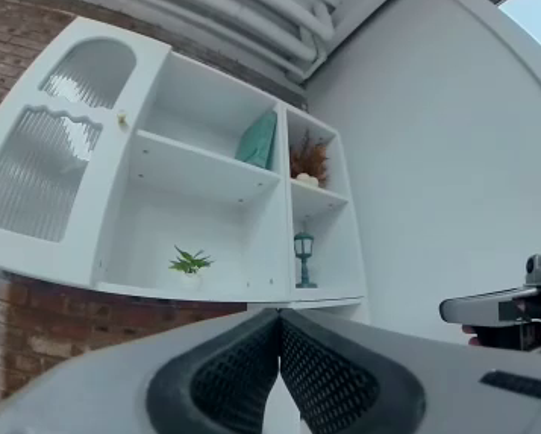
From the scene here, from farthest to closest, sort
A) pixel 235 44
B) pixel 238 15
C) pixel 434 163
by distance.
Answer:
pixel 235 44, pixel 238 15, pixel 434 163

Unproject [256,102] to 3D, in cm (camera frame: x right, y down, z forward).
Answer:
(-5.0, -40.0, 74.0)

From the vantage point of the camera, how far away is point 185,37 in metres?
1.047

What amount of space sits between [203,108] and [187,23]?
0.767m

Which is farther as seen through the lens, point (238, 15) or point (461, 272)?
point (238, 15)

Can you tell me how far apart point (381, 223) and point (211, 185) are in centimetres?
67.7

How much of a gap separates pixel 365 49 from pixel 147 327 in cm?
167.4

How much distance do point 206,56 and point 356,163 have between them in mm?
1015

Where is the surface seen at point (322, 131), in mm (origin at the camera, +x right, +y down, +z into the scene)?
(207, -343, 863)

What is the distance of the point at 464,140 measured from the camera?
628 millimetres

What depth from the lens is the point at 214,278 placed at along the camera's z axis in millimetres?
685

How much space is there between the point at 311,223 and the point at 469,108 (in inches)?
29.83

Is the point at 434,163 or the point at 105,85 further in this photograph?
the point at 434,163

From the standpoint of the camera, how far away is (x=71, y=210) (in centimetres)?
32.0

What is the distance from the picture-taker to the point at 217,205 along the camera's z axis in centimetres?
76.4

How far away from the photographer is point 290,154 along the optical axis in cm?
80.8

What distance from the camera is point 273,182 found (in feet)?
2.126

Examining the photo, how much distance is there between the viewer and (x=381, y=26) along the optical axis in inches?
39.32

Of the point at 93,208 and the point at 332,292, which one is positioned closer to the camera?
the point at 93,208

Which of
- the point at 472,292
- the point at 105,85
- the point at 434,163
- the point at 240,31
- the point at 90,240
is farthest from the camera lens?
the point at 240,31

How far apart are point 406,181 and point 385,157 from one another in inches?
6.32

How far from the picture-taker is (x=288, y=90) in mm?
1443

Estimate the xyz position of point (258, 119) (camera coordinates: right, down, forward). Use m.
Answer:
(-0.047, -0.368, 0.811)
